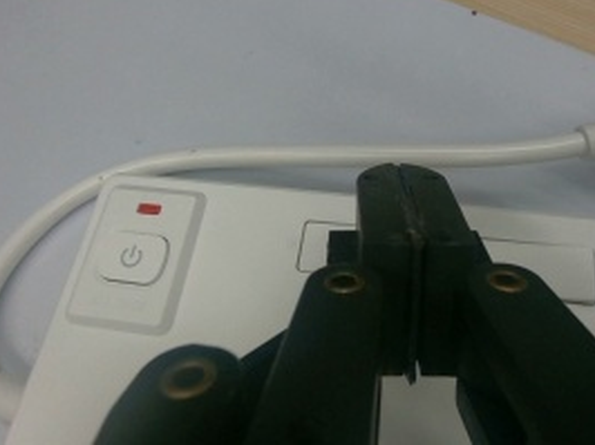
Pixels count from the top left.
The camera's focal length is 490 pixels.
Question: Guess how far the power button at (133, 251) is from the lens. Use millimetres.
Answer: ~129 millimetres

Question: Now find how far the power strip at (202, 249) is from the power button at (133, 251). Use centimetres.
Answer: ~1.9 centimetres

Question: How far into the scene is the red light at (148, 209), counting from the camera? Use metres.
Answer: ~0.134 metres

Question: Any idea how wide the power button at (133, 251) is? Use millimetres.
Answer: ~14 millimetres

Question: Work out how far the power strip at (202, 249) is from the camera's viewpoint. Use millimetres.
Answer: ~129 millimetres

